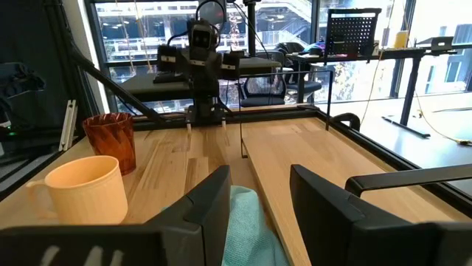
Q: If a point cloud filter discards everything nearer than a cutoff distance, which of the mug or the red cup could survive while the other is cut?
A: The red cup
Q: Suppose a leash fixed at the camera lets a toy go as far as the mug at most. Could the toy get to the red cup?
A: No
